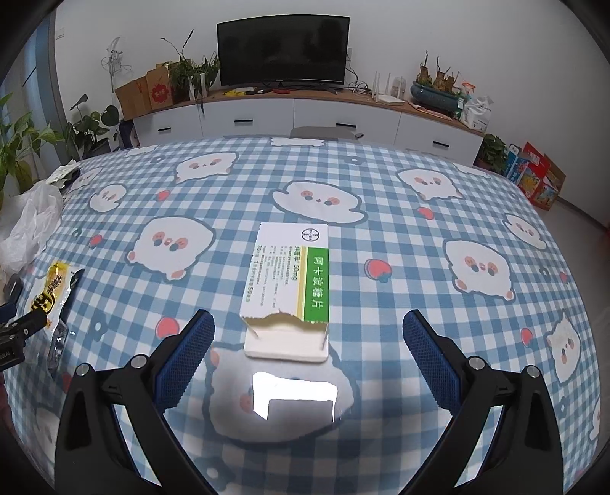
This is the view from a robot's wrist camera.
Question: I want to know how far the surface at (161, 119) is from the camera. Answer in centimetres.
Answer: 110.1

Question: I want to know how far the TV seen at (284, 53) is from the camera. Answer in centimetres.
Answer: 94.6

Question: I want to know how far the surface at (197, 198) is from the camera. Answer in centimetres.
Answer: 26.2

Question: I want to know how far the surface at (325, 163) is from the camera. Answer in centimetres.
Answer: 32.3

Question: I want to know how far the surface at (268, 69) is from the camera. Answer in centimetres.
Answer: 102.0

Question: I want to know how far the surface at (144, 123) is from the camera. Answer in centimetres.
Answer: 110.3

